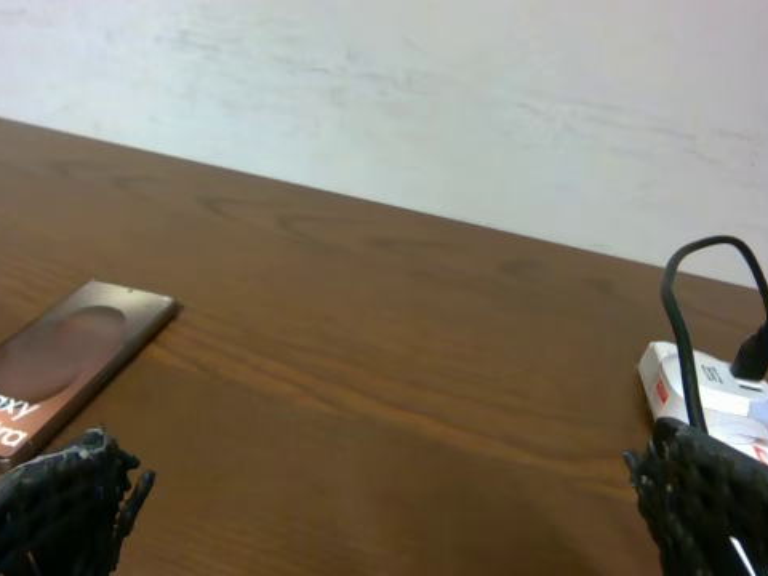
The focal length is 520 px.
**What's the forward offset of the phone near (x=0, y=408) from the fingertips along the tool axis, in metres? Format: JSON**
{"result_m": 0.158}

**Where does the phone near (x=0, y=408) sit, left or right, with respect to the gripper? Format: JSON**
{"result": "left"}

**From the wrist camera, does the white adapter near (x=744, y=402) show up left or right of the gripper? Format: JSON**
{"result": "right"}

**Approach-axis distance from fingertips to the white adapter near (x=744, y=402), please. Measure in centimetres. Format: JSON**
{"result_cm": 17.0}

